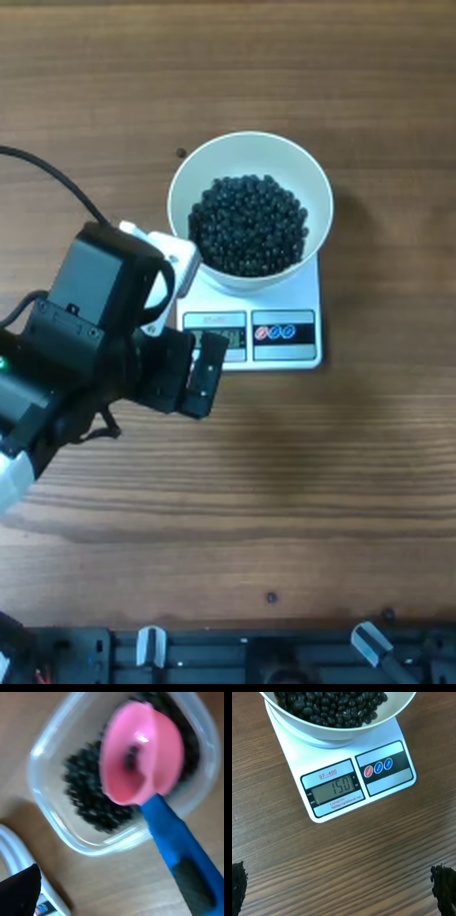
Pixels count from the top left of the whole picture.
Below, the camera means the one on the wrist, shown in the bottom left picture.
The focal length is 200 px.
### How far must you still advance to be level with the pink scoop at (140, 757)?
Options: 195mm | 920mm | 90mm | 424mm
90mm

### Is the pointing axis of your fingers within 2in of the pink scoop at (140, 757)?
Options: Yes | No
Yes

